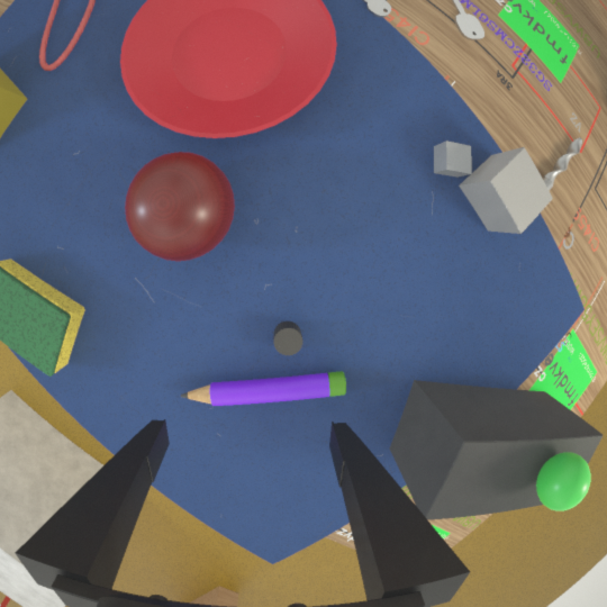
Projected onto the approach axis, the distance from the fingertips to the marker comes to 81 mm.
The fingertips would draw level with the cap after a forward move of 80 mm.
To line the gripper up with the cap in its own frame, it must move 22 mm up.
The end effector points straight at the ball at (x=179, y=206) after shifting 36 mm left and 109 mm up.
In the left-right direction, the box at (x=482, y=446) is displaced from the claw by 142 mm right.
